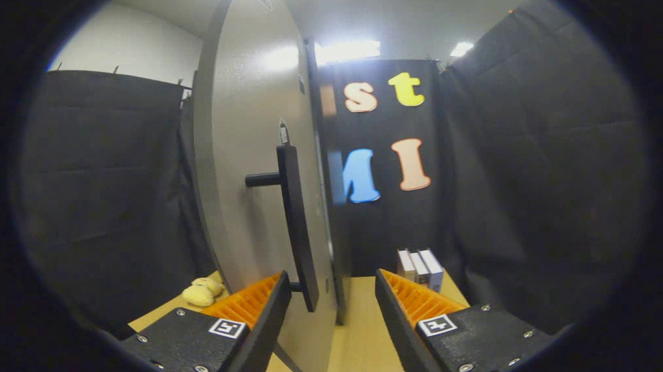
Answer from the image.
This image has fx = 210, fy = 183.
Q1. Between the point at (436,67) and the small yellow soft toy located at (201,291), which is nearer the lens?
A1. The small yellow soft toy located at (201,291).

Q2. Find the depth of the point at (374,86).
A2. 101.6 cm.

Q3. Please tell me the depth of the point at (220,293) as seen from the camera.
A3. 72.6 cm.

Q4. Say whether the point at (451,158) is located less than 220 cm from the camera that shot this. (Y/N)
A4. Y.

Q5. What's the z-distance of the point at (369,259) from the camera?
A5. 108.9 cm.

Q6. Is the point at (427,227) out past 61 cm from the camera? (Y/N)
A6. Y.

